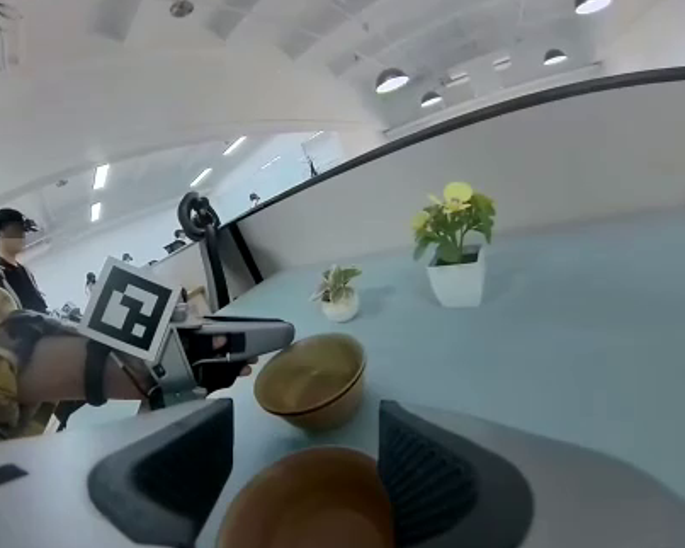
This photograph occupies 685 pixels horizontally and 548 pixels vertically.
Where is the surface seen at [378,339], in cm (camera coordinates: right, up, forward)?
(4.9, -8.8, 34.2)

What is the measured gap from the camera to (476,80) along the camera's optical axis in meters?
4.244

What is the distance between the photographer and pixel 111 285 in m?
0.144

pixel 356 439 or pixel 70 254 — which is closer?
pixel 356 439

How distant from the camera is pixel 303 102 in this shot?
12.981ft

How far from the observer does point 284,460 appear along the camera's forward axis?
0.148 metres

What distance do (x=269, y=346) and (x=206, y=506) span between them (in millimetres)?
180

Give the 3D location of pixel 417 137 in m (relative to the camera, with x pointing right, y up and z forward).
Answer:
(0.174, 0.306, 0.535)

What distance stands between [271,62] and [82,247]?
15.800ft

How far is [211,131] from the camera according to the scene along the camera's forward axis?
9.031 feet

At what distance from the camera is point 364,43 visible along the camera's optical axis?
11.812ft

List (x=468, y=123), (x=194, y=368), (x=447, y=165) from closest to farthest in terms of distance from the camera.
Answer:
1. (x=194, y=368)
2. (x=468, y=123)
3. (x=447, y=165)

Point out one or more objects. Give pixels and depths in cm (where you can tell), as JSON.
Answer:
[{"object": "olive bowl", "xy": [313, 376], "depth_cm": 28.8}, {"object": "brown bowl", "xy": [298, 545]}]

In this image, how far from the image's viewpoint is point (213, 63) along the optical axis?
8.701 feet

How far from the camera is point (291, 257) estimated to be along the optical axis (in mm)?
894

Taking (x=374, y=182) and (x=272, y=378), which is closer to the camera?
(x=272, y=378)

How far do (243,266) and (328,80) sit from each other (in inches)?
197.97

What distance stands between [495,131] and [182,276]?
5.656ft
